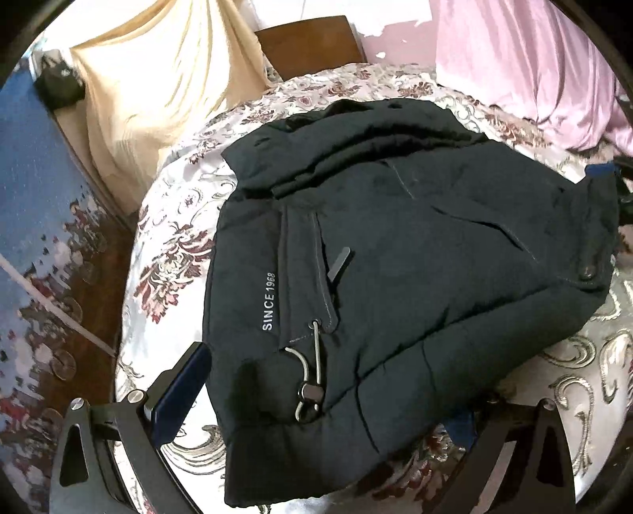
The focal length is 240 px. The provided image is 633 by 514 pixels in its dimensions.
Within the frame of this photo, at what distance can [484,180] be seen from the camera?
0.788ft

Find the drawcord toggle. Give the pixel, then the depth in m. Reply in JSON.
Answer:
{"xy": [310, 394], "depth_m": 0.130}

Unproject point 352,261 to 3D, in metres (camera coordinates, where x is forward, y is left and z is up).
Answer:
(0.192, -0.031, 0.012)

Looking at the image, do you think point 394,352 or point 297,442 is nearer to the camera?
point 297,442

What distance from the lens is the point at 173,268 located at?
26.8 centimetres

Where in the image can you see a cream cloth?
(158, 91)

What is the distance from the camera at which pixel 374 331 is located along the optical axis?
149 mm

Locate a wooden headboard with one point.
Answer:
[312,44]

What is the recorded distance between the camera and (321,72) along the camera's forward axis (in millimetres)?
1268

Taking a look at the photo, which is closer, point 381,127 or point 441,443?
point 441,443

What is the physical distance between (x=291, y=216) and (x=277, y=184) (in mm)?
87

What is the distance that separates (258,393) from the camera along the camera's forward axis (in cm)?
13.7

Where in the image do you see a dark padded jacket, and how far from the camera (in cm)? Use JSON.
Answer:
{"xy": [395, 257], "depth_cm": 17.7}

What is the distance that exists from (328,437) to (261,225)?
0.220 metres

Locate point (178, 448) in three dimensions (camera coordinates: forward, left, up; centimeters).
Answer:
(12.0, 9.5, -12.2)

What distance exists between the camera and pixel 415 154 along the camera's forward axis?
32.4 centimetres

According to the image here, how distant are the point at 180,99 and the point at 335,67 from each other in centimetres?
115.5

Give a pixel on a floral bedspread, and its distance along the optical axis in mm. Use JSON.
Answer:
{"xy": [173, 245], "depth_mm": 309}

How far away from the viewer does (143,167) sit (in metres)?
0.928

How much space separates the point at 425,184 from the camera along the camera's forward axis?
0.270 metres

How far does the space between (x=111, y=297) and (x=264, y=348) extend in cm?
94.6

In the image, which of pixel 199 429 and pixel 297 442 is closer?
pixel 297 442
